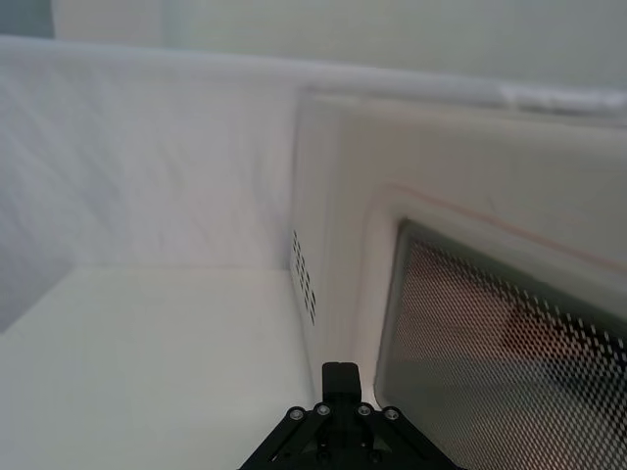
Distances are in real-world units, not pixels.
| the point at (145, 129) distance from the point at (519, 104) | 499 mm |
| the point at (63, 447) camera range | 284 mm |
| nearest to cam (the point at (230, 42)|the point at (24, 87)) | the point at (24, 87) |
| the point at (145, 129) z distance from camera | 479 mm |
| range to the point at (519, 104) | 534 mm |
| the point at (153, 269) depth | 540 mm |
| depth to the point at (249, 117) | 491 mm |
